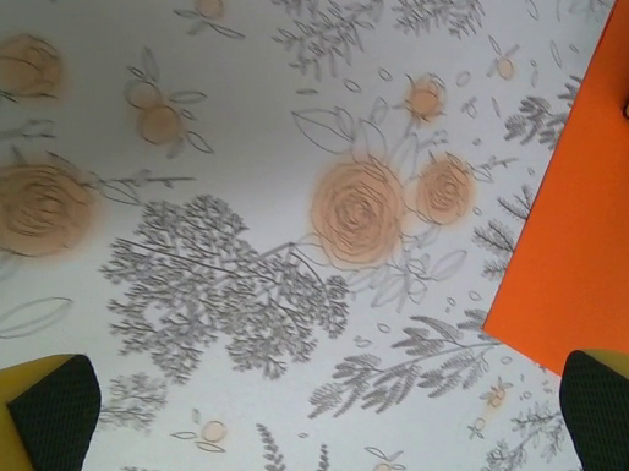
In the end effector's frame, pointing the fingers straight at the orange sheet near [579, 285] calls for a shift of 12.7 cm to the right and 6.9 cm down.
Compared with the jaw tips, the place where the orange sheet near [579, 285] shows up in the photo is higher.
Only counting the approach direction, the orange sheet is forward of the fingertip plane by 12.4 cm.
